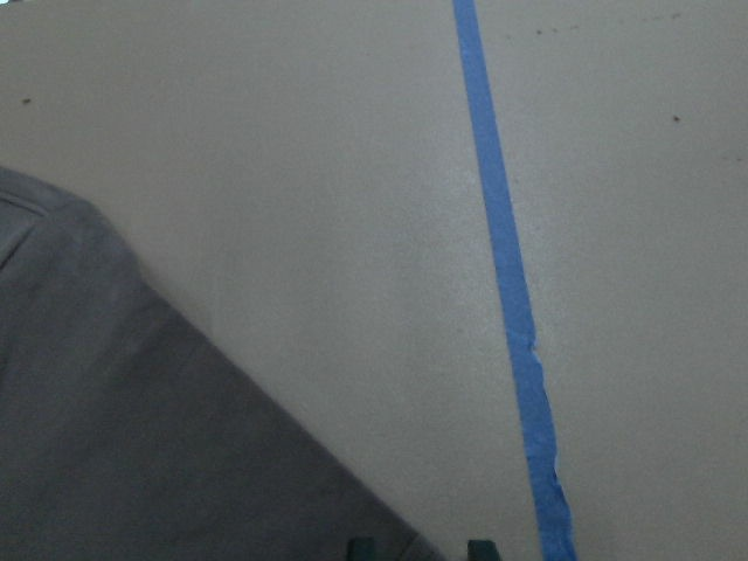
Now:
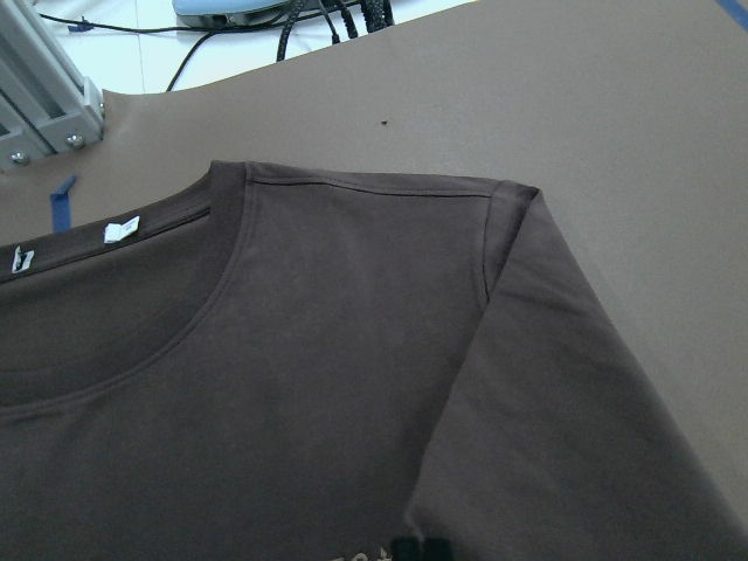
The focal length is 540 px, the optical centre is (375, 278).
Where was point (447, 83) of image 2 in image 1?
[119, 67]
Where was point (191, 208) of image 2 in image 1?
out of view
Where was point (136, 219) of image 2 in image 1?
out of view
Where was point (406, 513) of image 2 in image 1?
out of view
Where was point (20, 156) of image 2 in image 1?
out of view
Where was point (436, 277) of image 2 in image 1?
out of view
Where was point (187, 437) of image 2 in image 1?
out of view
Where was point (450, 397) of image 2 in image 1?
out of view
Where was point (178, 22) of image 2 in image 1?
out of view
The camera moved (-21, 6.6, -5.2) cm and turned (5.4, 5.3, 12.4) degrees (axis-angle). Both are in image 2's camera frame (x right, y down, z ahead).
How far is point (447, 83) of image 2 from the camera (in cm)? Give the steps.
In image 1: (119, 67)
Lens distortion: small
With the camera's turn undone = (119, 67) rotated by (-5.4, -5.3, -12.4) degrees = (28, 180)
Disparity in x = 28 − 447 = -419 px
Pixels from centre = 28 − 375 = -347 px
Depth = (focal length × move right − pixels from centre × move ahead) / disparity = (540 × (-21) − (-347) × (-5.2)) / (-419) = (-11340 − 1804.4) / (-419) = -13144.4 / (-419) = 31.4 cm
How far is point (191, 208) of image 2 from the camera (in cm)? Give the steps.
In image 1: out of view, so can't triangulate
Estimated depth ≈ 29.0 cm
